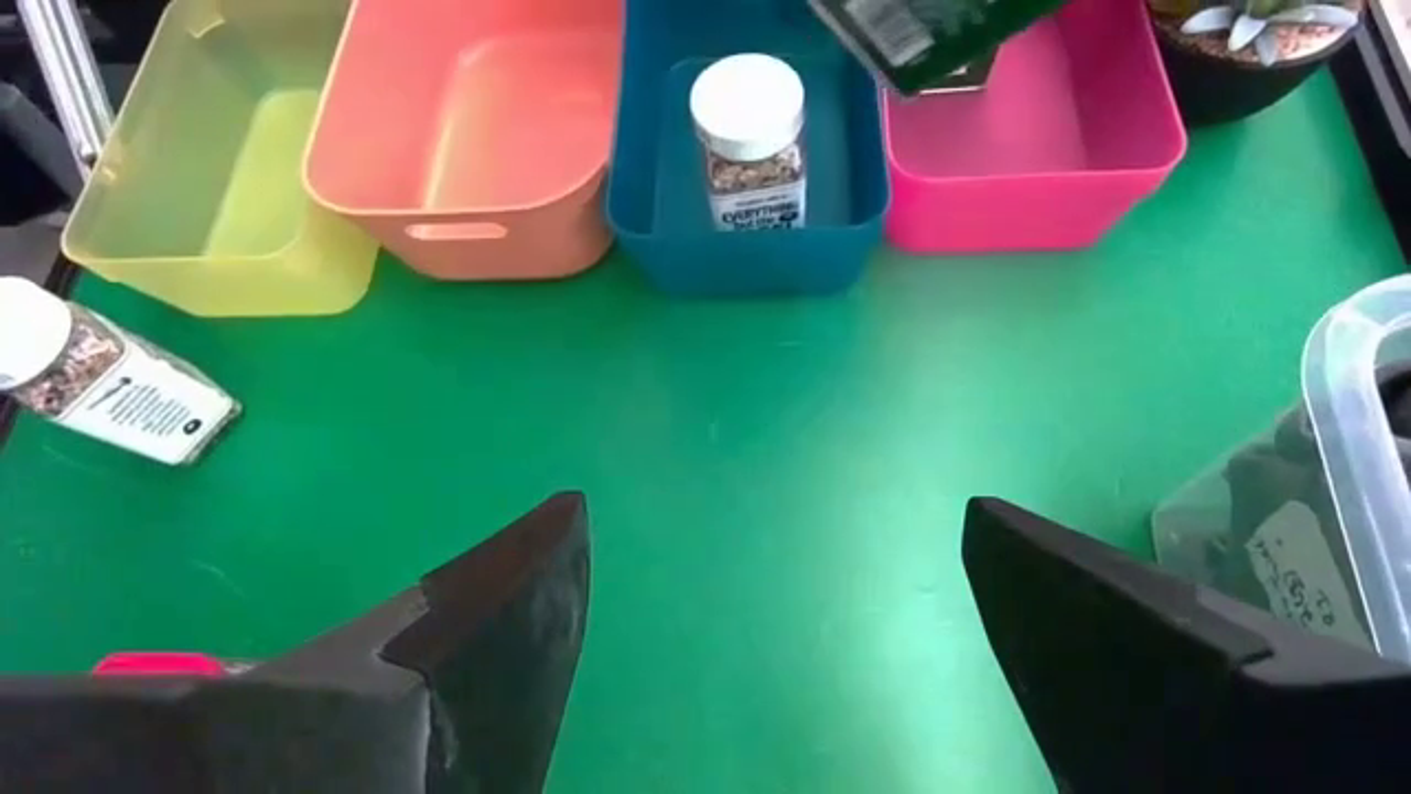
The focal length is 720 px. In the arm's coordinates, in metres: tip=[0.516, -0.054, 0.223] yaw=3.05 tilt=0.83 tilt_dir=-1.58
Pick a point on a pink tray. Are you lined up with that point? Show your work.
Pink tray: at (1037, 111)
Spot straight below the gripper: (780, 679)
Error right in the picture ≈ 0.157 m
Error up in the picture ≈ 0.295 m
Picture right, in the arm's axes = (cos(yaw), sin(yaw)) = (cos(3.05), sin(3.05)) = (-0.996, 0.091)
Picture up, in the arm's axes = (-sin(yaw), cos(yaw)) = (-0.091, -0.996)
Move = error right × picture right + error up × picture up = 0.157 × (-0.996, 0.091) + 0.295 × (-0.091, -0.996) = (-0.183, -0.280) m
New position = tip + move = (0.516, -0.054) + (-0.183, -0.280) = (0.333, -0.334) m
Distance to move = √((-0.183)² + (-0.280)²) = 0.334 m
Lined up (within 0.02 m)? 0.334 ≥ 0.02, so no
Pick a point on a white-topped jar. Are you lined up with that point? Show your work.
White-topped jar: at (750, 133)
Spot straight below the gripper: (780, 679)
Error right in the picture ≈ -0.004 m
Error up in the picture ≈ 0.185 m
Picture right, in the arm's axes = (cos(yaw), sin(yaw)) = (cos(3.05), sin(3.05)) = (-0.996, 0.091)
Picture up, in the arm's axes = (-sin(yaw), cos(yaw)) = (-0.091, -0.996)
Move = error right × picture right + error up × picture up = -0.004 × (-0.996, 0.091) + 0.185 × (-0.091, -0.996) = (-0.013, -0.185) m
New position = tip + move = (0.516, -0.054) + (-0.013, -0.185) = (0.503, -0.239) m
Distance to move = √((-0.013)² + (-0.185)²) = 0.185 m
Lined up (within 0.02 m)? 0.185 ≥ 0.02, so no
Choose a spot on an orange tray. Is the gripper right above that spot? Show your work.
Orange tray: at (466, 133)
Spot straight below the gripper: (780, 679)
Error right in the picture ≈ -0.177 m
Error up in the picture ≈ 0.308 m
Picture right, in the arm's axes = (cos(yaw), sin(yaw)) = (cos(3.05), sin(3.05)) = (-0.996, 0.091)
Picture up, in the arm's axes = (-sin(yaw), cos(yaw)) = (-0.091, -0.996)
Move = error right × picture right + error up × picture up = -0.177 × (-0.996, 0.091) + 0.308 × (-0.091, -0.996) = (0.148, -0.323) m
New position = tip + move = (0.516, -0.054) + (0.148, -0.323) = (0.664, -0.377) m
Distance to move = √(0.148² + (-0.323)²) = 0.355 m
Lined up (within 0.02 m)? 0.355 ≥ 0.02, so no
